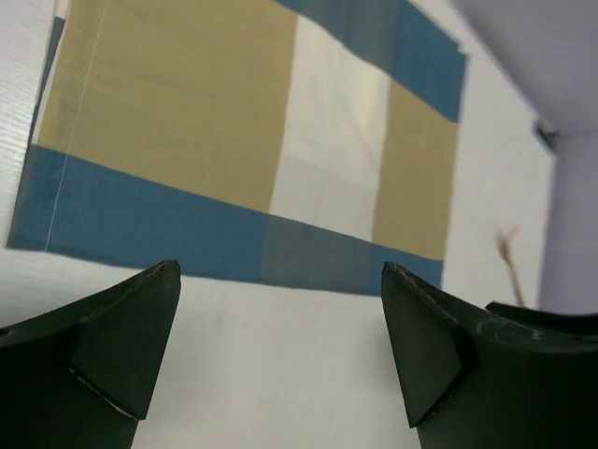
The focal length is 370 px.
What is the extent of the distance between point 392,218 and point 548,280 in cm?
49.4

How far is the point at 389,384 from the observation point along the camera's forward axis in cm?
44.0

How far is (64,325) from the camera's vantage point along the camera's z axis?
0.081 metres

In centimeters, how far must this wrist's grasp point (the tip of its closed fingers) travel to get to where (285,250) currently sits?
19.8

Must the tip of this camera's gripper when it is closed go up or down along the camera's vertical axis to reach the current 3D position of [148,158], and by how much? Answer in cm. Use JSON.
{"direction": "up", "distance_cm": 6.9}

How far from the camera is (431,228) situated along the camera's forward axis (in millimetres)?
491

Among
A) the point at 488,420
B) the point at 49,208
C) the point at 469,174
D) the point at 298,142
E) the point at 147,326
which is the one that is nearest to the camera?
the point at 488,420

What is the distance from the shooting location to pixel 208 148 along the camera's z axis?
0.302 metres

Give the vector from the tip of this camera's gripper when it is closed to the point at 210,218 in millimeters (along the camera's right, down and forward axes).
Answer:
(-62, -25, 153)

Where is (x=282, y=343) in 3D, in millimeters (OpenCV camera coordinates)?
(-9, 109, 347)

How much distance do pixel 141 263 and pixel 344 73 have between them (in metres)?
0.286

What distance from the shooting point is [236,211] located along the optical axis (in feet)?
1.040

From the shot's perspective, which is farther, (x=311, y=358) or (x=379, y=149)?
(x=379, y=149)

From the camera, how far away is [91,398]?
0.282 feet

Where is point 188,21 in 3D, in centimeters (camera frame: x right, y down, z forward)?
(-8.4, -16.6, 29.4)

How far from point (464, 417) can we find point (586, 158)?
0.893m

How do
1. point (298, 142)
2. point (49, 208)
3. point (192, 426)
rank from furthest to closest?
point (298, 142) > point (192, 426) > point (49, 208)

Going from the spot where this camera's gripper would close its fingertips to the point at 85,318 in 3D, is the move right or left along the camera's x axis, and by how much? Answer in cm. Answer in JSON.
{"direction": "left", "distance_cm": 4.4}

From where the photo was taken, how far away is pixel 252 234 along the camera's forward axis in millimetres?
326

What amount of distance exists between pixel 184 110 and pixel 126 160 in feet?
0.202

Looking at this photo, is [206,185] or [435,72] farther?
[435,72]

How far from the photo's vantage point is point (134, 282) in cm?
11.5

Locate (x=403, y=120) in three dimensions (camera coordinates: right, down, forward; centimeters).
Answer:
(13.8, -13.4, 45.4)

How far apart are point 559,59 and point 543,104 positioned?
0.128 metres

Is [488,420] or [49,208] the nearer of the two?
[488,420]

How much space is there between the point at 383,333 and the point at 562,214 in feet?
1.834

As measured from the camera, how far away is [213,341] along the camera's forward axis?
1.002 ft
